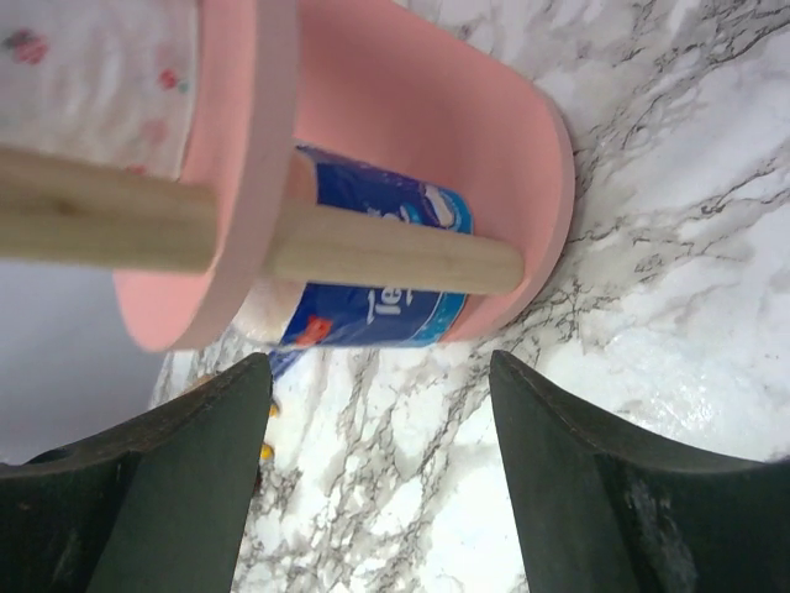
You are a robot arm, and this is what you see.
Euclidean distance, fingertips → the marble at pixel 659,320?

16.0 cm.

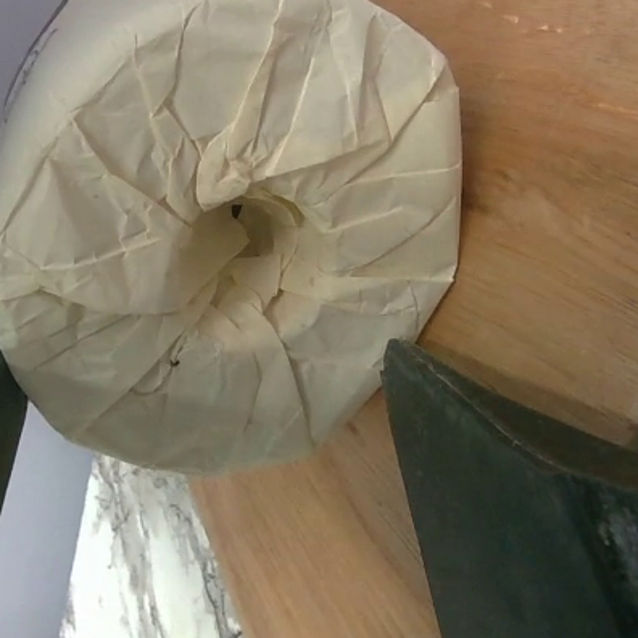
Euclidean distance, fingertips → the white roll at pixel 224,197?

4.1 cm.

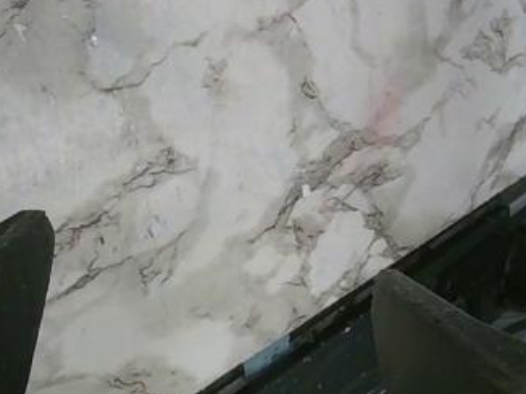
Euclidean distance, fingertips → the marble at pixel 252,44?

16.0 cm.

